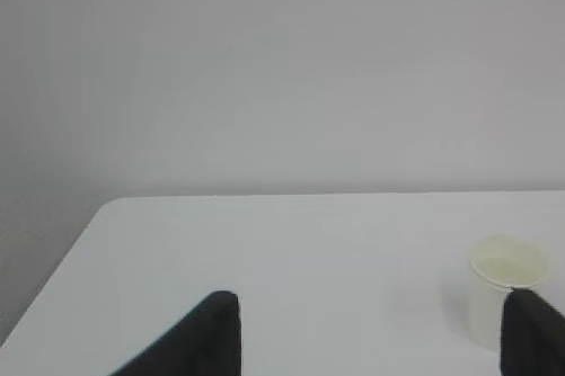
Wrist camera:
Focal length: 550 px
Question: Estimate how much forward motion is left before the fingertips draw level with the cup. In centimeters, please. Digits only.
Answer: 35.3

